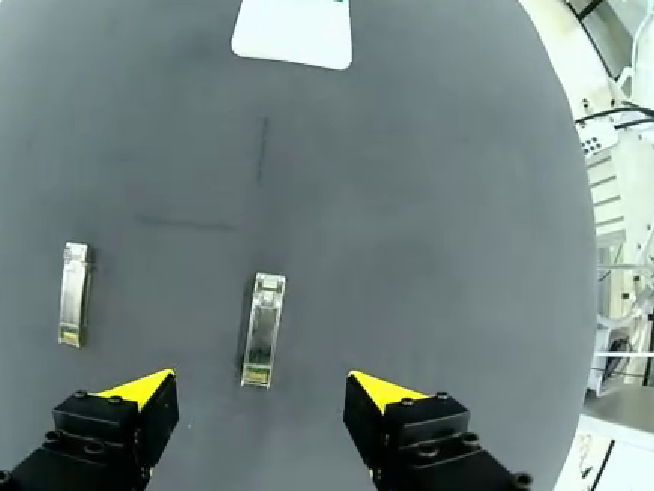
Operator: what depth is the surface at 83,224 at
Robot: 13.7 cm
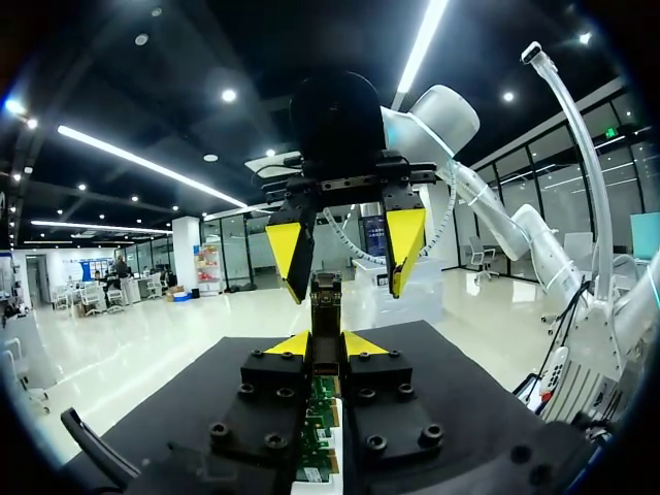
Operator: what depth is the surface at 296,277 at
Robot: 12.3 cm
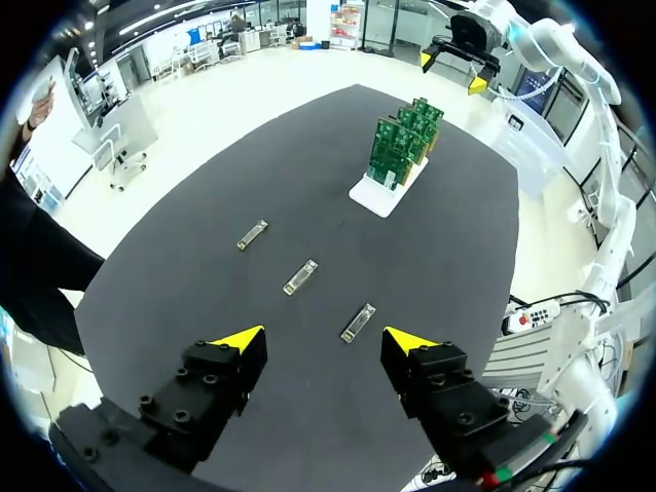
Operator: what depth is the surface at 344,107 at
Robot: 56.0 cm
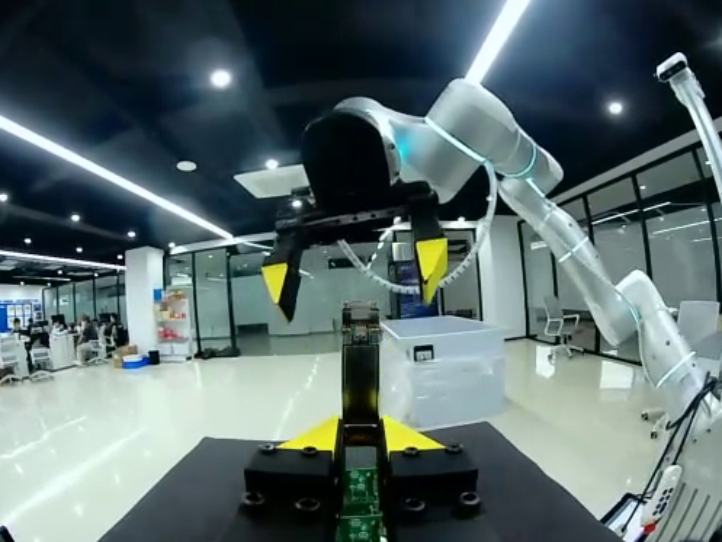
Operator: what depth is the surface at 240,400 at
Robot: 300.0 cm
